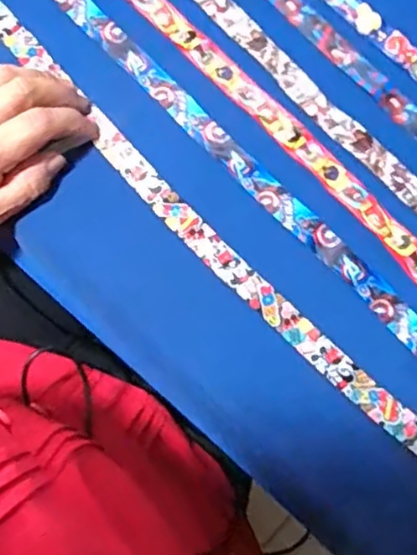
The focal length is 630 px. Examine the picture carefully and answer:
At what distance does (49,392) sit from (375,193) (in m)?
0.27

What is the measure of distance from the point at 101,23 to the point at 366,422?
33.8cm

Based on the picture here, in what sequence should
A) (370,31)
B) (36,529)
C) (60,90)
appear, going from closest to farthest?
(36,529), (60,90), (370,31)

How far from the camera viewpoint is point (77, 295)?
0.48 metres

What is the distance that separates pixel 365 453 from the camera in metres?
0.43

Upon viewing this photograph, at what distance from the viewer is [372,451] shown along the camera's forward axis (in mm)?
425

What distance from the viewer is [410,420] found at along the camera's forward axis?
1.369 feet

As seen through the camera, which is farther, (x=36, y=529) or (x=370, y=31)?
(x=370, y=31)

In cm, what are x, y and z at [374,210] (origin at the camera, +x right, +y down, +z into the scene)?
(11.6, -4.8, 44.0)

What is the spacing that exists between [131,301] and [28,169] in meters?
0.12

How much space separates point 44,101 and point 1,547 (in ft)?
0.90

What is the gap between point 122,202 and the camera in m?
0.44

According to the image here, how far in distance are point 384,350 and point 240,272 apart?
109 mm

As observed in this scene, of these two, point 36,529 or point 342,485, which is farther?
point 342,485

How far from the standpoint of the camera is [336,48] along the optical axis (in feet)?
1.50

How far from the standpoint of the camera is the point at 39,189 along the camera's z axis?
0.43 metres

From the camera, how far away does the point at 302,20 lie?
18.02 inches

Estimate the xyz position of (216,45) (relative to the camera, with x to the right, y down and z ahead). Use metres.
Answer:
(0.006, -0.171, 0.453)

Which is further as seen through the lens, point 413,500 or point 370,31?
point 370,31

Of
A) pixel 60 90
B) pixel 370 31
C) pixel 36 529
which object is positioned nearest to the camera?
pixel 36 529

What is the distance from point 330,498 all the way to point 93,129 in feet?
0.99

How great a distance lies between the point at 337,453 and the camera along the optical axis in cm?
43.6

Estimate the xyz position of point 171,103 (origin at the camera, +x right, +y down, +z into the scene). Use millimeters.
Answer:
(-27, -125, 446)
